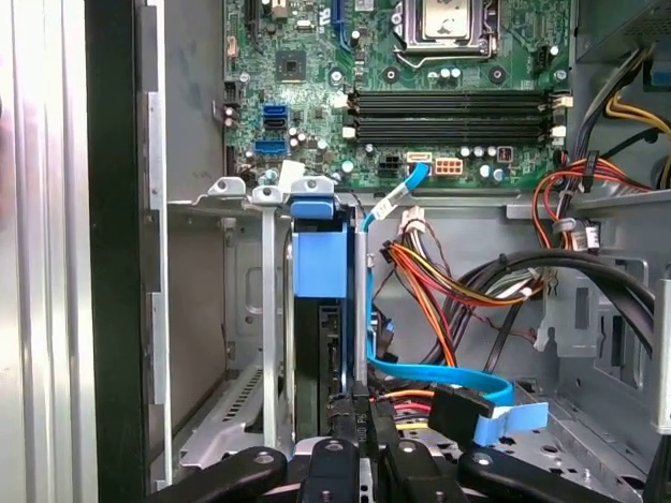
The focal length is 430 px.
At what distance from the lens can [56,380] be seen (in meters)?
0.347

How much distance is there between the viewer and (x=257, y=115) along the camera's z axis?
313 millimetres

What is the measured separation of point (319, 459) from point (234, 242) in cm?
24.5

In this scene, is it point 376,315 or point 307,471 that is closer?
point 307,471

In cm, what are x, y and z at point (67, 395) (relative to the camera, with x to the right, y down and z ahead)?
(-22.4, 12.0, 34.7)

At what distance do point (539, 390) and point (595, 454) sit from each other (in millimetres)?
114

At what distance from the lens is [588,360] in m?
0.276

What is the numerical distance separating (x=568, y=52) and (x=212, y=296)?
0.309 m

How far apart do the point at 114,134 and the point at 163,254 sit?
0.048m

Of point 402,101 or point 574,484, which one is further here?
point 402,101

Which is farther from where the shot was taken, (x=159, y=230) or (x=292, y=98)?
(x=292, y=98)

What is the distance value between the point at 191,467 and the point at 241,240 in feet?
0.598

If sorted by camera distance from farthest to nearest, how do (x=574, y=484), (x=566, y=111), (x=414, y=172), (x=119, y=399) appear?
(x=566, y=111), (x=414, y=172), (x=119, y=399), (x=574, y=484)

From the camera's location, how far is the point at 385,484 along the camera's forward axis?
0.110 meters

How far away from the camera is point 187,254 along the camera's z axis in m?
0.249

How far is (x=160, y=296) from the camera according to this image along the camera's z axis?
166 mm

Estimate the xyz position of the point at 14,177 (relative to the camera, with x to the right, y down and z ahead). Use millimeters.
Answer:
(-262, -60, 342)

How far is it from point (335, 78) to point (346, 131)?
0.047 metres

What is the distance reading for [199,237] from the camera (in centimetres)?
27.2

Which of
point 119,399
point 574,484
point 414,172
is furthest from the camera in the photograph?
point 414,172

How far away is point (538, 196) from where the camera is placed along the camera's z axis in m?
0.295

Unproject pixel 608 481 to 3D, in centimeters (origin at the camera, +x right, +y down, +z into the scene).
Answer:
(12.9, 10.9, 19.8)

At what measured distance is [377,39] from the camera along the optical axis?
1.008 ft
